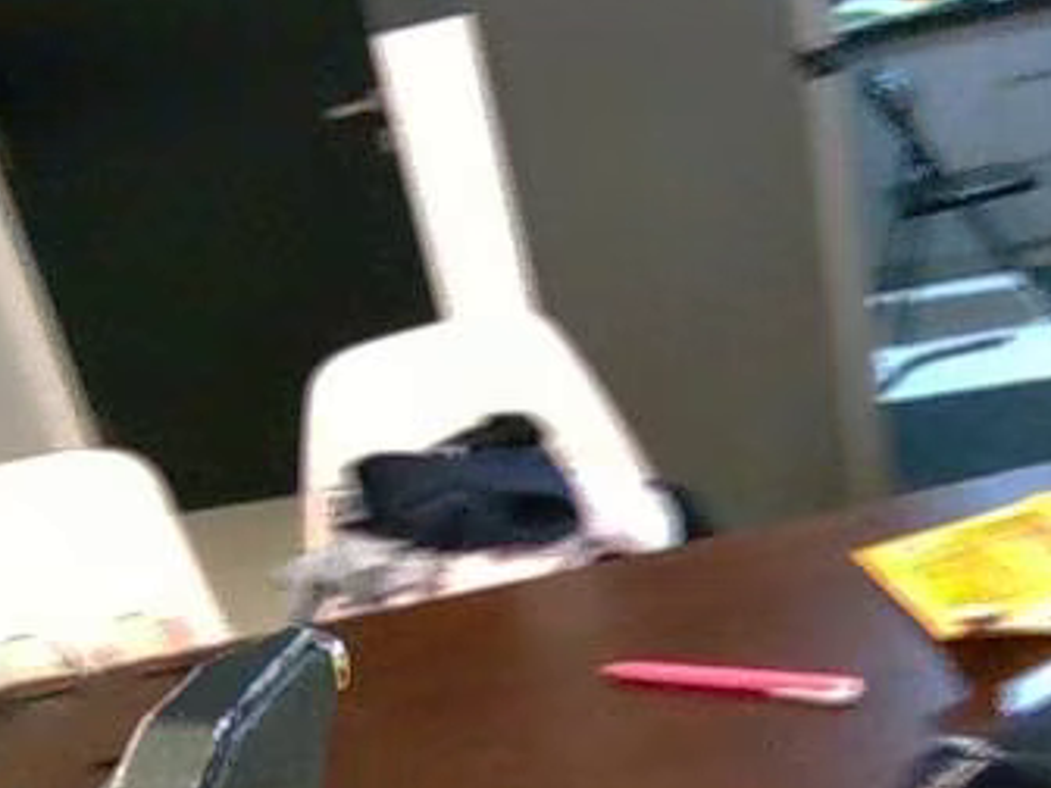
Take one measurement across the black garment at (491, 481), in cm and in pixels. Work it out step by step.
Real span: about 18.3 cm
Edges: (359, 490), (565, 477)
Span in the image = sqrt((565 - 359)^2 + (490 - 477)^2) = 206 px
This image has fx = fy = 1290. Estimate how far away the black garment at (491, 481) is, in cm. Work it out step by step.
Depth = focal length * real span / span in the image = 1290 * 18.3 / 206 = 114.6 cm
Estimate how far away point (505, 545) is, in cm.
109.0
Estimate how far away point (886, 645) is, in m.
0.618
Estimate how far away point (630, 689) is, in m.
0.631
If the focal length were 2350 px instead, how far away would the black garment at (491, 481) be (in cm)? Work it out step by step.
Depth = focal length * real span / span in the image = 2350 * 18.3 / 206 = 208.8 cm
